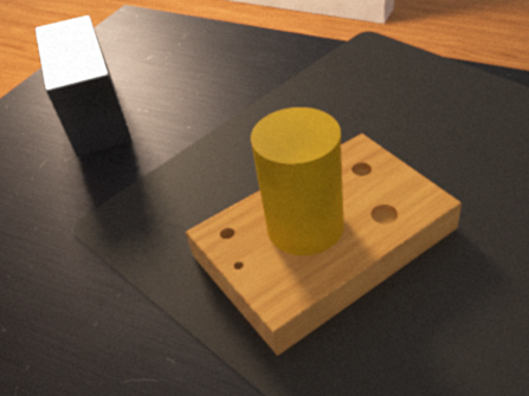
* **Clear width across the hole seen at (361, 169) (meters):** 0.011 meters
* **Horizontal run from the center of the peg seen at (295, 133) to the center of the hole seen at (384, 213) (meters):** 0.040 meters
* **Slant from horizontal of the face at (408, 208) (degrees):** 0 deg
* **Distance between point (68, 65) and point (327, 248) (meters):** 0.201 meters
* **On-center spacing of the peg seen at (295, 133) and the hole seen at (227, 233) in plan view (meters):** 0.039 meters
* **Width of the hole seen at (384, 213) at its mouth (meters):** 0.014 meters
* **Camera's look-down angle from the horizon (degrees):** 44 deg
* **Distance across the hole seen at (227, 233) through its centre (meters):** 0.008 meters
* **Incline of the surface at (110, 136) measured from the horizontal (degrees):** 90 deg
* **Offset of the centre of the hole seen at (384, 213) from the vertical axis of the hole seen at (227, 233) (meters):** 0.079 meters
